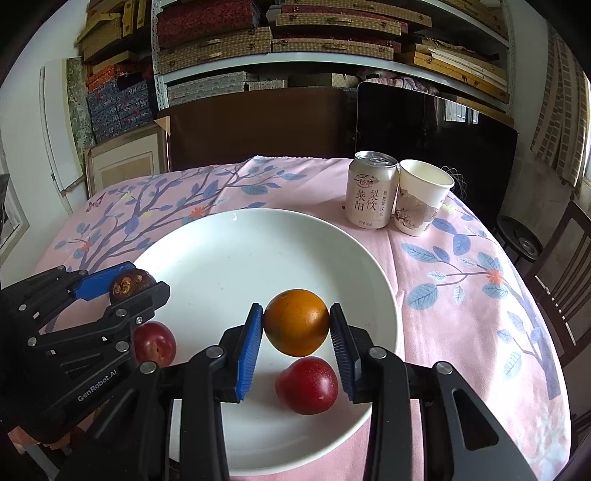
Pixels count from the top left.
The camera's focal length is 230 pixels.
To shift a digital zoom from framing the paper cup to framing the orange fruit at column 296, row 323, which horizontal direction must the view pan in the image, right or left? Left.
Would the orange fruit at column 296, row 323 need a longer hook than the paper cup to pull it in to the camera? No.
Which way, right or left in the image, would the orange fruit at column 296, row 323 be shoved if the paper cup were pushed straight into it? Left.
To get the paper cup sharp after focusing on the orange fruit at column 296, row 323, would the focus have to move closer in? No.
